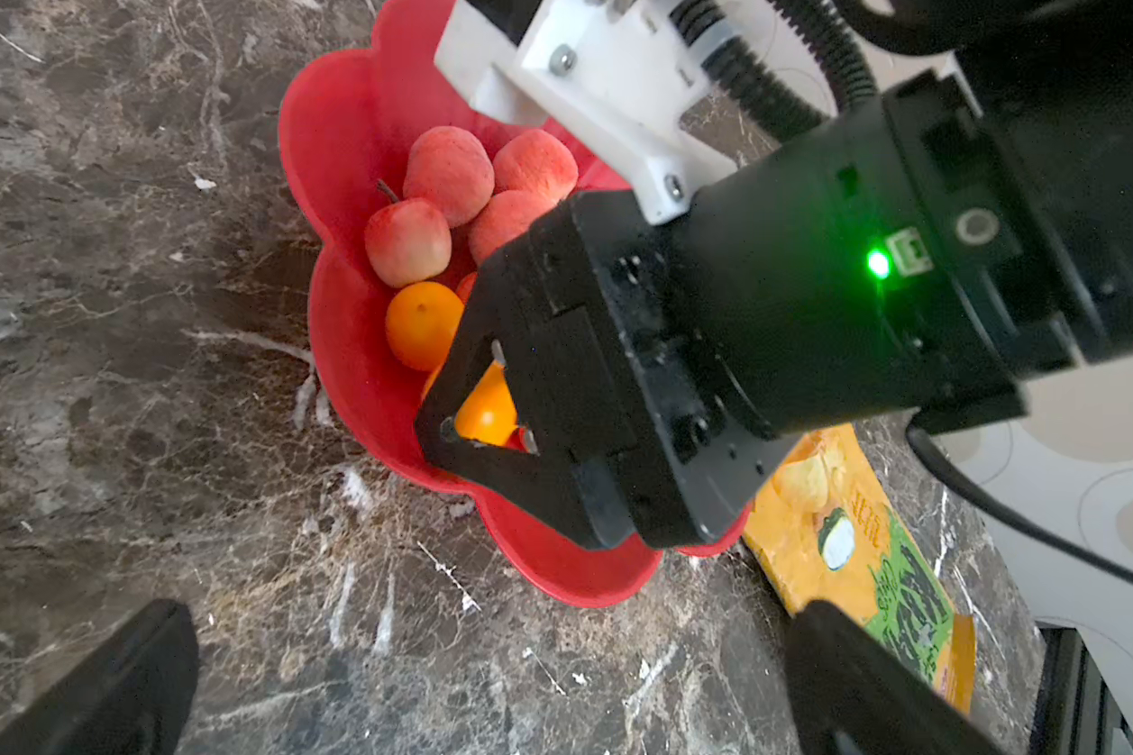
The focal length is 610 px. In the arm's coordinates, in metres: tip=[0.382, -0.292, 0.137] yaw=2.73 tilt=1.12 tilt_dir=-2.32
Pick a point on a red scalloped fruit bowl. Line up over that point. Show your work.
Red scalloped fruit bowl: at (362, 101)
Spot straight below the gripper: (259, 657)
Error right in the image ≈ -0.007 m (as if seen from straight overhead; perspective puts the point's pixel right of the landing spot)
Error up in the image ≈ 0.178 m
Image right, in the arm's axes = (cos(yaw), sin(yaw)) = (cos(2.73), sin(2.73)) = (-0.916, 0.400)
Image up, in the arm's axes = (-sin(yaw), cos(yaw)) = (-0.400, -0.916)
Move = error right × image right + error up × image up = -0.007 × (-0.916, 0.400) + 0.178 × (-0.400, -0.916) = (-0.065, -0.166) m
New position = tip + move = (0.382, -0.292) + (-0.065, -0.166) = (0.317, -0.458) m
Length of the move = √((-0.065)² + (-0.166)²) = 0.178 m
Lined up before the move (within 0.02 m)? 0.178 ≥ 0.02, so no
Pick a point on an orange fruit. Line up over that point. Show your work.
Orange fruit: at (422, 315)
Spot straight below the gripper: (259, 657)
Error right in the image ≈ 0.031 m
Error up in the image ≈ 0.105 m
Image right, in the arm's axes = (cos(yaw), sin(yaw)) = (cos(2.73), sin(2.73)) = (-0.916, 0.400)
Image up, in the arm's axes = (-sin(yaw), cos(yaw)) = (-0.400, -0.916)
Move = error right × image right + error up × image up = 0.031 × (-0.916, 0.400) + 0.105 × (-0.400, -0.916) = (-0.070, -0.084) m
New position = tip + move = (0.382, -0.292) + (-0.070, -0.084) = (0.312, -0.376) m
Length of the move = √((-0.070)² + (-0.084)²) = 0.109 m
Lined up before the move (within 0.02 m)? 0.109 ≥ 0.02, so no
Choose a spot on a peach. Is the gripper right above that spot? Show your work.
Peach: at (446, 158)
Spot straight below the gripper: (259, 657)
Error right in the image ≈ 0.031 m
Error up in the image ≈ 0.171 m
Image right, in the arm's axes = (cos(yaw), sin(yaw)) = (cos(2.73), sin(2.73)) = (-0.916, 0.400)
Image up, in the arm's axes = (-sin(yaw), cos(yaw)) = (-0.400, -0.916)
Move = error right × image right + error up × image up = 0.031 × (-0.916, 0.400) + 0.171 × (-0.400, -0.916) = (-0.097, -0.144) m
New position = tip + move = (0.382, -0.292) + (-0.097, -0.144) = (0.285, -0.436) m
Length of the move = √((-0.097)² + (-0.144)²) = 0.174 m
Lined up (within 0.02 m)? 0.174 ≥ 0.02, so no
